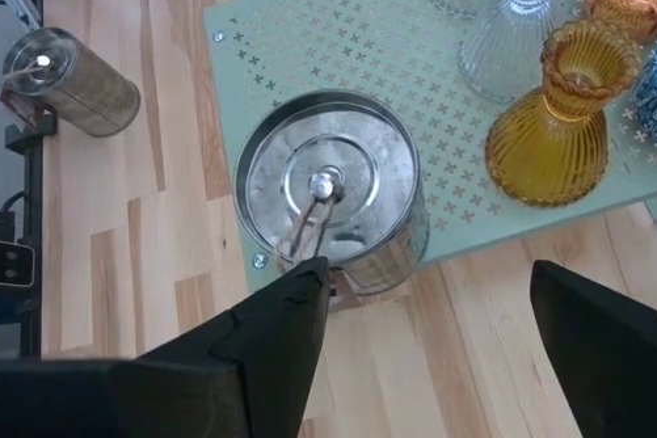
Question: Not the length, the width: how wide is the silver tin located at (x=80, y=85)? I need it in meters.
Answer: The breadth of the silver tin located at (x=80, y=85) is about 0.067 meters.

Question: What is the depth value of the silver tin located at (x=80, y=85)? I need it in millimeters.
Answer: The silver tin located at (x=80, y=85) is at a depth of 406 millimeters.

